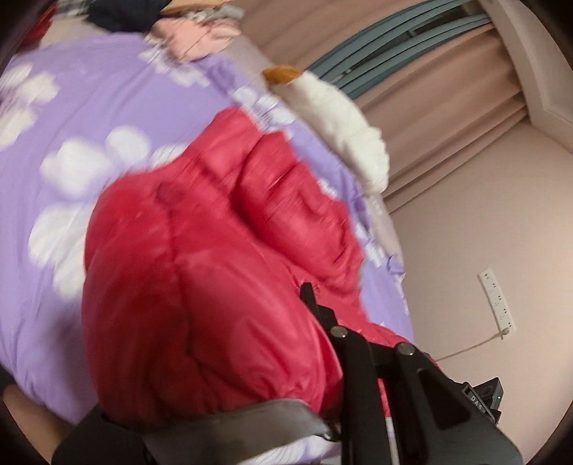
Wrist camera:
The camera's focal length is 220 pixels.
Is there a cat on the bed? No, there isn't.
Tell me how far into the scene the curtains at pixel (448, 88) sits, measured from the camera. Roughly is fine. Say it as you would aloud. Ninety-five centimetres
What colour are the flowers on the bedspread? The flowers are white.
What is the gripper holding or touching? A red piece of fabric.
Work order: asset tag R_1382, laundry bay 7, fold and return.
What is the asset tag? The asset tag is R_1382.
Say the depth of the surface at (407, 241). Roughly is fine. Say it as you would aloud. One hundred forty-two centimetres
